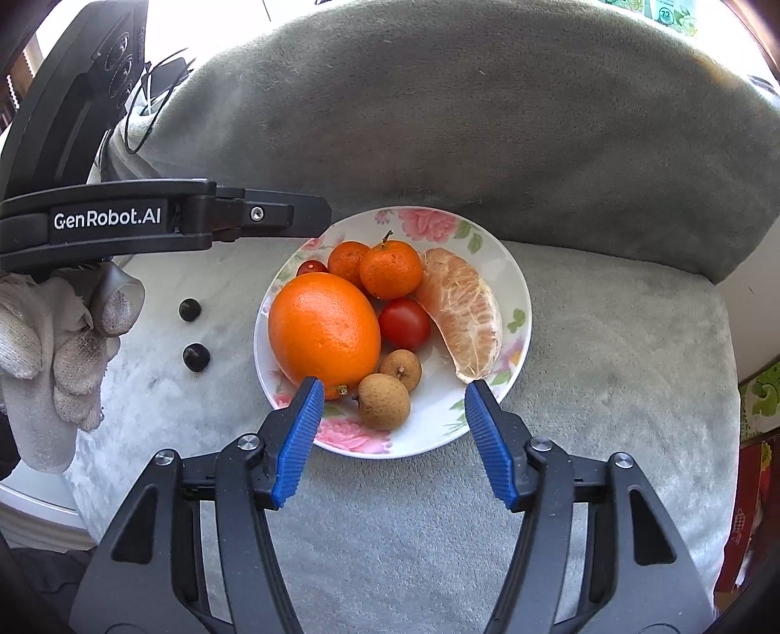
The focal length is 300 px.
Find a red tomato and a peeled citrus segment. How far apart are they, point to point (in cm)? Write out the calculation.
Red tomato: at (404, 324), depth ≈ 17.4 cm
Peeled citrus segment: at (453, 293), depth ≈ 16.6 cm
Offset across the image ≈ 3.2 cm
Depth offset = 17.4 − 16.6 = 0.8 cm
Distance = √(offset across the image² + depth offset²) = √(3.2² + 0.8²) = 3.3 cm
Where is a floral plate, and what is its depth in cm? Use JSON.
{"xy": [434, 423], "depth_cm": 14.5}
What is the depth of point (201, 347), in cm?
22.0
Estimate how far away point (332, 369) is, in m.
0.146
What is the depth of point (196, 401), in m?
0.206
